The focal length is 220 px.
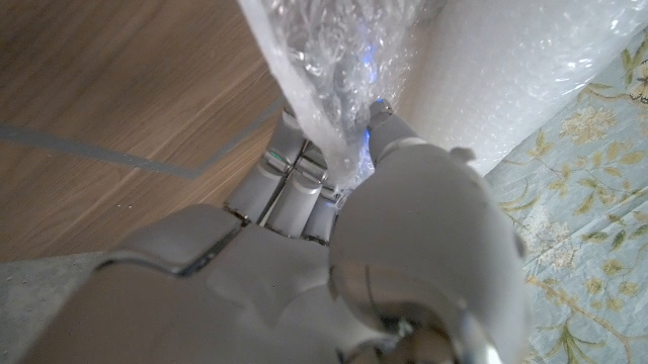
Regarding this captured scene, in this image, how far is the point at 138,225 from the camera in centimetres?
42.0

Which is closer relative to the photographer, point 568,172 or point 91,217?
point 91,217

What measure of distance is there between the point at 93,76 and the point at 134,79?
29 millimetres

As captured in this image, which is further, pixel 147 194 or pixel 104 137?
pixel 147 194

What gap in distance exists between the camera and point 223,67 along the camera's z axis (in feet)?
0.884

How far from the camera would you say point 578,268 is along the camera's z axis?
0.475 metres

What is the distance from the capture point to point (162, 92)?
25.0 cm

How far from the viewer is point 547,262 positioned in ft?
1.599

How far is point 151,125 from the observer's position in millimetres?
275

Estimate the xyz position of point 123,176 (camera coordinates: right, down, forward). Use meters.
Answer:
(-0.282, -0.017, 0.309)

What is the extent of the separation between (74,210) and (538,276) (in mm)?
837

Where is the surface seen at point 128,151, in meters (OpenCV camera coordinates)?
(-0.251, -0.045, 0.282)

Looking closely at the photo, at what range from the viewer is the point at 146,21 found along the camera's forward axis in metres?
0.195

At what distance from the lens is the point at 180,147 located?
12.88 inches

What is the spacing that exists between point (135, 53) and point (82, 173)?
165 mm

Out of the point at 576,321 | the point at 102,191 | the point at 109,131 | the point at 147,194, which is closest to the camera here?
the point at 109,131

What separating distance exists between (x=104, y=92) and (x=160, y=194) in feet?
0.668

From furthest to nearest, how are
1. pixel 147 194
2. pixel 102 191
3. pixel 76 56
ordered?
1. pixel 147 194
2. pixel 102 191
3. pixel 76 56

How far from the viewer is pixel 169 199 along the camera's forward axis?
0.411m

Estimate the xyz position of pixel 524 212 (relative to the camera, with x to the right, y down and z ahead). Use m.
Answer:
(0.433, 0.047, 0.495)

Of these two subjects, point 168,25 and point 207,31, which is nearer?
point 168,25

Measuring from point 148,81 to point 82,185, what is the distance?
165 mm

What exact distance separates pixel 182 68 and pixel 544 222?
69.8 centimetres
